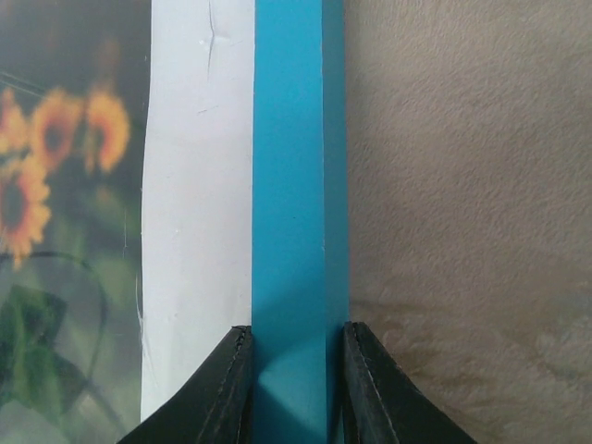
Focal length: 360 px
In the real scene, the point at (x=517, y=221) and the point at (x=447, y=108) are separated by 3.3 cm, point to point.
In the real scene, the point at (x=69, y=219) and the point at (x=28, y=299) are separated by 3.9 cm, point to point.
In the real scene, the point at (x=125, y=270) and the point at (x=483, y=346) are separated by 11.3 cm, point to point.
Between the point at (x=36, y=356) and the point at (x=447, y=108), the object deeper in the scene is the point at (x=36, y=356).
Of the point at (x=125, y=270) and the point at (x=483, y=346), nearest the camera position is the point at (x=483, y=346).
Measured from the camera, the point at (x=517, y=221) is 8.4 cm away.
